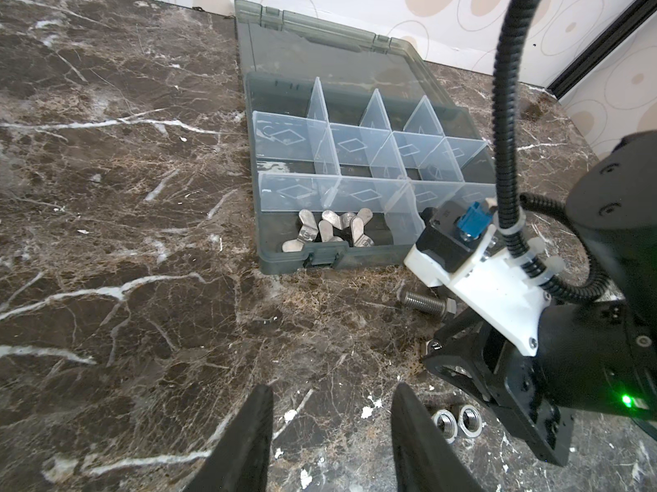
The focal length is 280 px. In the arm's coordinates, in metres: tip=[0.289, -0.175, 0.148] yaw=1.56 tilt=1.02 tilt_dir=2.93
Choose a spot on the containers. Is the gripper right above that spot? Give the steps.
Containers: at (362, 260)
Going straight down, the gripper lands at: (274, 407)
Error right in the picture: about 0.064 m
Error up in the picture: about 0.110 m
Picture right, in the arm's axes = (cos(yaw), sin(yaw)) = (cos(1.56), sin(1.56)) = (0.011, 1.000)
Picture up, in the arm's axes = (-sin(yaw), cos(yaw)) = (-1.000, 0.011)
Move = error right * picture right + error up * picture up = 0.064 * (0.011, 1.000) + 0.110 * (-1.000, 0.011) = (-0.109, 0.065) m
Goal = tip + move = (0.289, -0.175) + (-0.109, 0.065) = (0.180, -0.110) m
Distance to move = sqrt((-0.109)^2 + 0.065^2) = 0.127 m
Lined up (within 0.02 m)? 0.127 >= 0.02, so no
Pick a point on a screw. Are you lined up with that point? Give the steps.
Screw: at (425, 302)
Going straight down, the gripper lands at: (274, 407)
Error right in the picture: about 0.135 m
Error up in the picture: about 0.085 m
Picture right, in the arm's axes = (cos(yaw), sin(yaw)) = (cos(1.56), sin(1.56)) = (0.011, 1.000)
Picture up, in the arm's axes = (-sin(yaw), cos(yaw)) = (-1.000, 0.011)
Move = error right * picture right + error up * picture up = 0.135 * (0.011, 1.000) + 0.085 * (-1.000, 0.011) = (-0.084, 0.136) m
Goal = tip + move = (0.289, -0.175) + (-0.084, 0.136) = (0.205, -0.039) m
Distance to move = sqrt((-0.084)^2 + 0.136^2) = 0.160 m
Lined up (within 0.02 m)? 0.160 >= 0.02, so no
